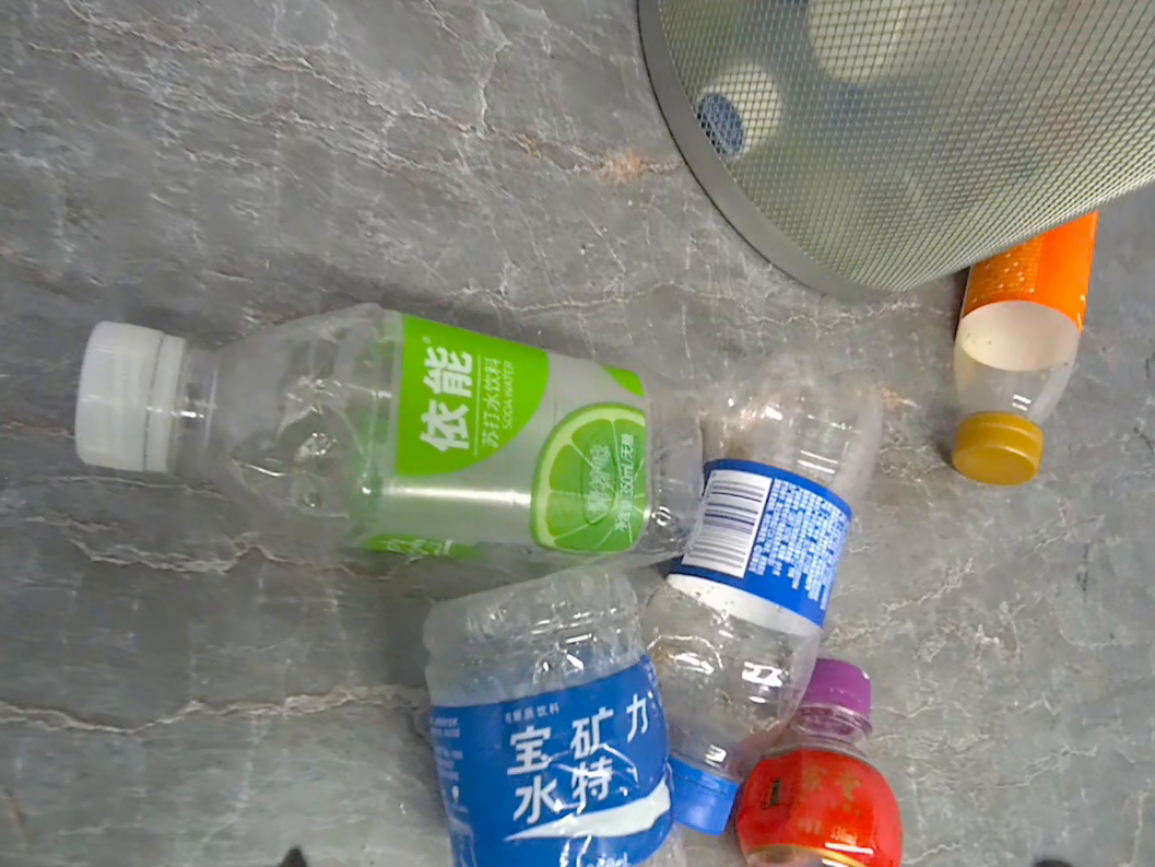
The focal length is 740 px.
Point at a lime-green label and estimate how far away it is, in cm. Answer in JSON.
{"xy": [520, 428], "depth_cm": 20.1}
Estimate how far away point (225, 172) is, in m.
0.227
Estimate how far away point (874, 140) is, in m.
0.277
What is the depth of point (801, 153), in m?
0.296
